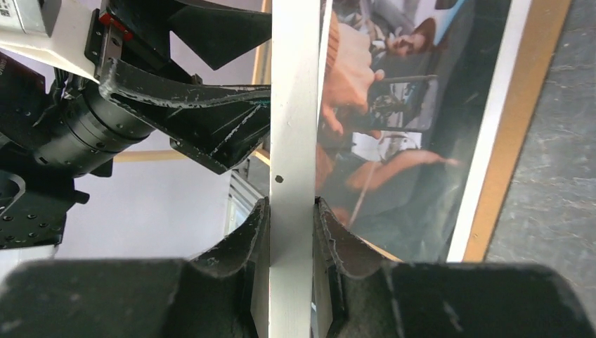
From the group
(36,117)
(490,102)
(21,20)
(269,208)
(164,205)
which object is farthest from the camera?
(164,205)

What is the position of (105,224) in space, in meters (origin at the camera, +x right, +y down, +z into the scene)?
(-0.432, 0.123, 0.683)

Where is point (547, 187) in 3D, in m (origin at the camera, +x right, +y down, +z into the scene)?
(0.241, 0.017, 0.288)

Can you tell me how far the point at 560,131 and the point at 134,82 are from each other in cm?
35.0

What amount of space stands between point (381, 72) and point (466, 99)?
12.7 centimetres

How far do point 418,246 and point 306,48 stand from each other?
0.341 m

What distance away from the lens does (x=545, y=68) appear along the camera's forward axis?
282 millimetres

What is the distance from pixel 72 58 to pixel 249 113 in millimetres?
102

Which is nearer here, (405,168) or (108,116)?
(108,116)

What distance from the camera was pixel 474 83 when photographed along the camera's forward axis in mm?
331

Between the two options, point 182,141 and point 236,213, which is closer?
point 182,141

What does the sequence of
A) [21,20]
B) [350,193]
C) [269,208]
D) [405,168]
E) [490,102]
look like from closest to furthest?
[269,208] → [21,20] → [490,102] → [405,168] → [350,193]

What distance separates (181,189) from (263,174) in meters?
0.227

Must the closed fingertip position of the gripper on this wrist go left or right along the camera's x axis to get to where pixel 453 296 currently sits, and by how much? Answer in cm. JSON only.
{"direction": "right", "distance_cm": 1.8}

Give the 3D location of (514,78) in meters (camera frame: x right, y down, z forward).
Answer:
(0.218, -0.091, 0.301)

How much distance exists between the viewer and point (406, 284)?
0.032 m

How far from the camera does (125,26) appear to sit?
19.4 cm

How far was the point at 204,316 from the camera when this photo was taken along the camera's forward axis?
0.038 metres

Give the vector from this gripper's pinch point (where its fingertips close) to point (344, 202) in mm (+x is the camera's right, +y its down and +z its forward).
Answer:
(81, 36, 349)

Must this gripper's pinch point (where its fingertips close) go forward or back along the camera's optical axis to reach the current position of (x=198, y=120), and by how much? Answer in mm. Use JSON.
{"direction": "forward", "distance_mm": 47}

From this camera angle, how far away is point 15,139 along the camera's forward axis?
0.206 m

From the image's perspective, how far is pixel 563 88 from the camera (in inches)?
10.81

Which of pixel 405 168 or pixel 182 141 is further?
pixel 405 168

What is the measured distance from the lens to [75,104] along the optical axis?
0.210 metres

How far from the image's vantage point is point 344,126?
48.9 centimetres

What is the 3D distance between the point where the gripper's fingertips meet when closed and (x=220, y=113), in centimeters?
8.6

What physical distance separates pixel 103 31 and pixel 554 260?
16.44 inches
